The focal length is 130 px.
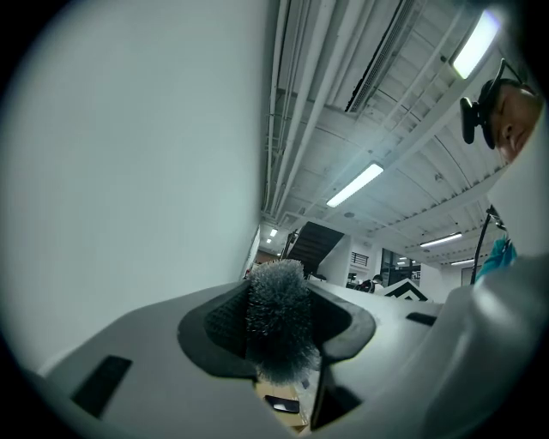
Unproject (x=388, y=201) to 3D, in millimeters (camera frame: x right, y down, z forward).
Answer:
(2104, -338, 1953)

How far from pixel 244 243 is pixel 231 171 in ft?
5.89

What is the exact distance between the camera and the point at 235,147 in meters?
0.90

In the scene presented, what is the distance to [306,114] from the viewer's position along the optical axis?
121.9cm

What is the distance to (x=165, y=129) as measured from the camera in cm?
31.2

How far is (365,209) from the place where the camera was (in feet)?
7.94

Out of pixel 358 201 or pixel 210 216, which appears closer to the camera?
pixel 210 216

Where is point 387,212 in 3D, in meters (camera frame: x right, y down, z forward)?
(2.354, -0.147, 2.220)

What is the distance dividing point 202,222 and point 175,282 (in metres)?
0.40

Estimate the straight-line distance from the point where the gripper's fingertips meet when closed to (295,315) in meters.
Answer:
0.03

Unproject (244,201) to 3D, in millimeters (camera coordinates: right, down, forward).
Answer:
(-387, -231, 1617)

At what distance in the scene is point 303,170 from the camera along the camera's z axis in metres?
2.09

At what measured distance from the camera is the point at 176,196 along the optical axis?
489 millimetres

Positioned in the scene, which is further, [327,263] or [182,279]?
[327,263]

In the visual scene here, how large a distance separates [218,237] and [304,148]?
130.5 cm

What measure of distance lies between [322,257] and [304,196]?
2430mm

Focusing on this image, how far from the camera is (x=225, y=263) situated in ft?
5.24

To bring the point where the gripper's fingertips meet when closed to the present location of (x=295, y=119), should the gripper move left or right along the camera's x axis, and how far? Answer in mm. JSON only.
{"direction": "right", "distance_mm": 189}

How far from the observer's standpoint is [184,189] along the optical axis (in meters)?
0.53

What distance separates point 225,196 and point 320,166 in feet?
5.14

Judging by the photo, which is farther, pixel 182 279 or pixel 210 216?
pixel 210 216

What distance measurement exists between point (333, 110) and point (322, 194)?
134.3cm

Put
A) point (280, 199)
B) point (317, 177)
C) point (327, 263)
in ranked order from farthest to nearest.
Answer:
1. point (327, 263)
2. point (280, 199)
3. point (317, 177)

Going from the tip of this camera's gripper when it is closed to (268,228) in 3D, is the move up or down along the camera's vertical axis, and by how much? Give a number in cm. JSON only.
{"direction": "down", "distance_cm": 24.4}

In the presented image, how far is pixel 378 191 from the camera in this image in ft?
6.13

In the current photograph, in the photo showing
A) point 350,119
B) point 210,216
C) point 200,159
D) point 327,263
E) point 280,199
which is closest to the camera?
point 200,159

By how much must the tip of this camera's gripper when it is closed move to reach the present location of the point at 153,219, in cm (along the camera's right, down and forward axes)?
(-46.7, -5.4, 28.1)
